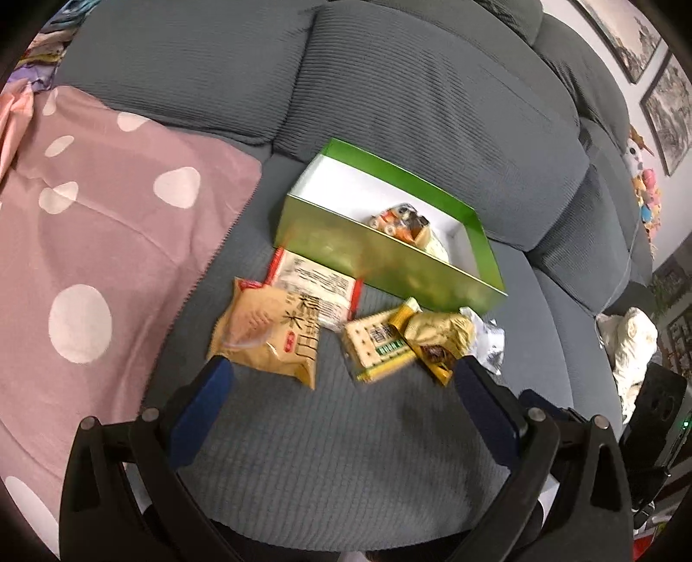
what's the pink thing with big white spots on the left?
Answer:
a blanket or cloth
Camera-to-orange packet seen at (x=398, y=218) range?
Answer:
31.2 centimetres.
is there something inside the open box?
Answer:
yes, there's a small packet in it.
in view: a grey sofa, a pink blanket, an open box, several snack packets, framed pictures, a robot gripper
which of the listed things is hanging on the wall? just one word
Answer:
pictures
